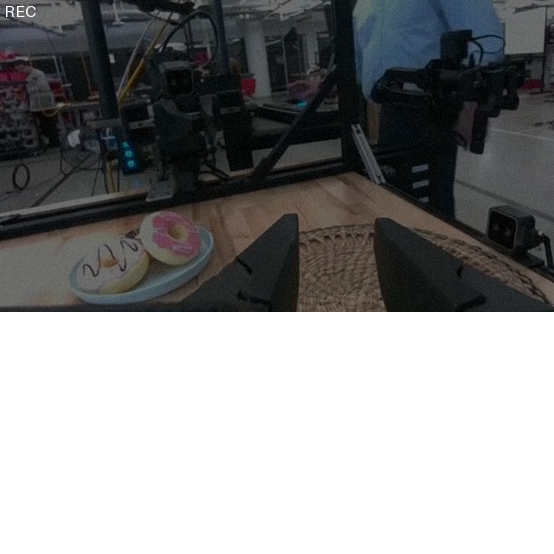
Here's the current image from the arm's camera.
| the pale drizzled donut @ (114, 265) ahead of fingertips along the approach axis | 27.1 centimeters |
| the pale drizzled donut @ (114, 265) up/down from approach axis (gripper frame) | down: 20.2 centimeters |
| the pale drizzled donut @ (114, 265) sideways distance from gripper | left: 24.3 centimeters |
